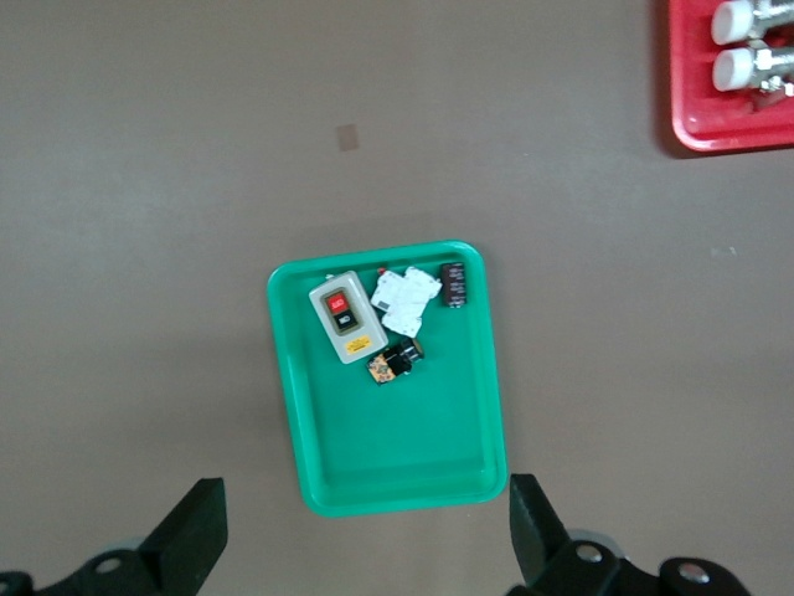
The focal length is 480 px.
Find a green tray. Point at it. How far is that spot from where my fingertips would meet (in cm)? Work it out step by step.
Where the fingertips would meet: at (370, 485), depth ≈ 16.4 cm
Green tray: at (414, 441), depth ≈ 62.5 cm
Forward = object depth − fingertip depth = 62.5 − 16.4 = 46.1 cm
Right of the fingertips ≈ 2.9 cm
Down from the fingertips ≈ 11.7 cm
Distance = √(forward² + right² + down²) = √(46.1² + 2.9² + 11.7²) = 47.6 cm
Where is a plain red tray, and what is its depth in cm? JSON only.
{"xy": [712, 121], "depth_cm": 54.8}
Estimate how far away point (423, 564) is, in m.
0.652
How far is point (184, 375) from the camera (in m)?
0.629
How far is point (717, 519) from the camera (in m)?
0.623
